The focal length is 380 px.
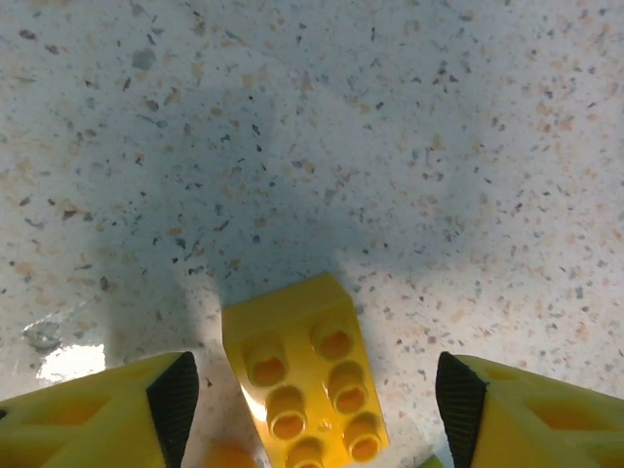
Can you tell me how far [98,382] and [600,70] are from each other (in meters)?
0.16

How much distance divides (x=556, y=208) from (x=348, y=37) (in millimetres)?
86

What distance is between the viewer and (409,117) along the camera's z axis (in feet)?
0.34

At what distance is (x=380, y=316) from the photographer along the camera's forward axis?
0.379 feet

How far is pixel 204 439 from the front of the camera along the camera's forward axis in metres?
0.11

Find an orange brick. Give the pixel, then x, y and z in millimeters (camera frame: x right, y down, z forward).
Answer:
[307, 381], at (-1, 36, 93)

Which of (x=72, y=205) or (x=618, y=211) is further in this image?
(x=618, y=211)

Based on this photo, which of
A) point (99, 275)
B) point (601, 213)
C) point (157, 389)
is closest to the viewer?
point (157, 389)

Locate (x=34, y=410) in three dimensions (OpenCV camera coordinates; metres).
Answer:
(-0.046, 0.030, 0.063)

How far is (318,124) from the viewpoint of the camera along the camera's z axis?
0.320 feet

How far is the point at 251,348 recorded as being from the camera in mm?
87

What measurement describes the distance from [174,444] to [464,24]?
125mm

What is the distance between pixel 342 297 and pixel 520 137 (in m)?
0.07

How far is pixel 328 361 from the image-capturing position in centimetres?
9.1

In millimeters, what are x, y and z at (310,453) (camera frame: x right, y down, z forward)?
(0, 57, 97)

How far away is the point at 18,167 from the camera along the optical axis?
0.274 ft

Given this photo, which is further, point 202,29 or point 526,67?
point 526,67

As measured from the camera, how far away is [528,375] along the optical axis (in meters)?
0.07
